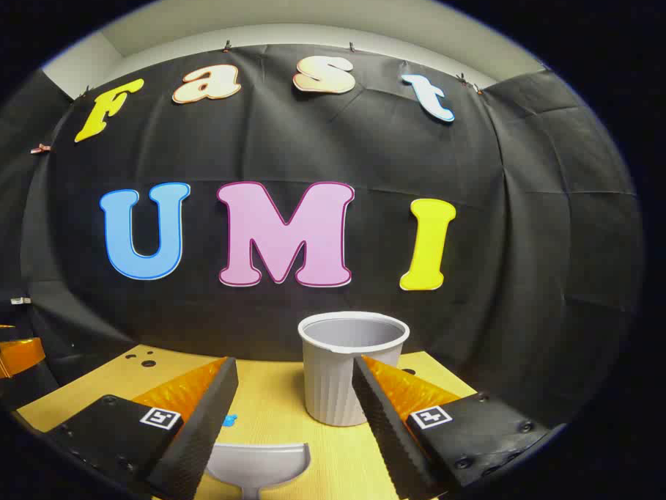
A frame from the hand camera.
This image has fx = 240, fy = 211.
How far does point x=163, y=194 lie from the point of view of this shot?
about 52.4 centimetres
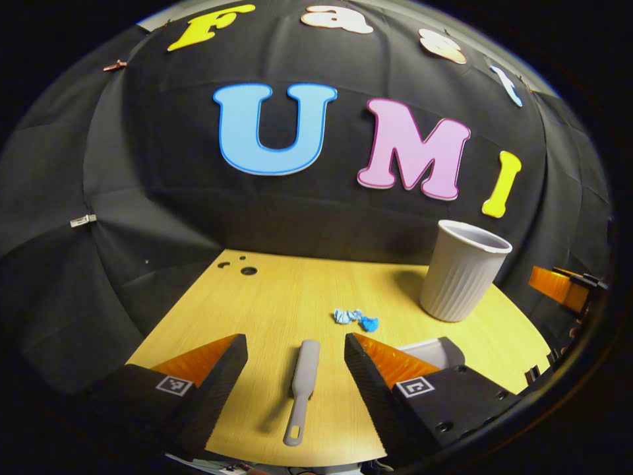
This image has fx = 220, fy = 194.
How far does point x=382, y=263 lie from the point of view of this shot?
about 74.5 centimetres
